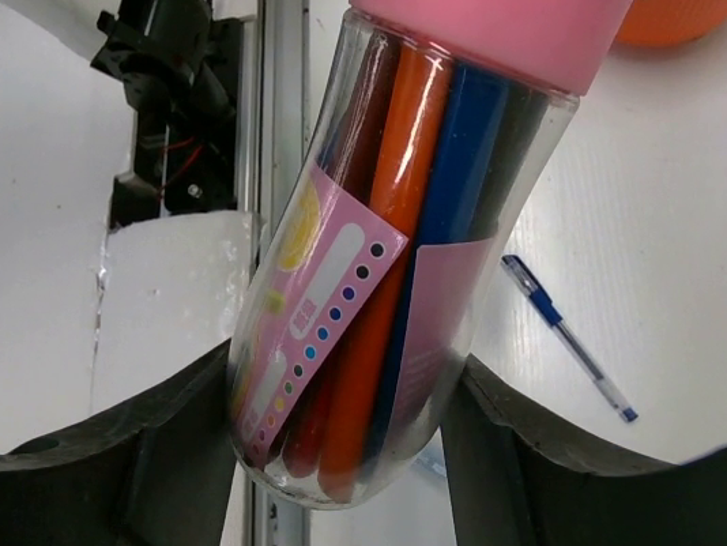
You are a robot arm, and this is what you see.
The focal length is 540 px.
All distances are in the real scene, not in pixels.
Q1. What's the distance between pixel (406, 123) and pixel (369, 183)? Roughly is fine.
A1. About 0.01 m

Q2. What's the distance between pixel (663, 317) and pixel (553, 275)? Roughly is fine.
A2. About 0.08 m

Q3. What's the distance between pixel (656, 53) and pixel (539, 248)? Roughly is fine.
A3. About 0.19 m

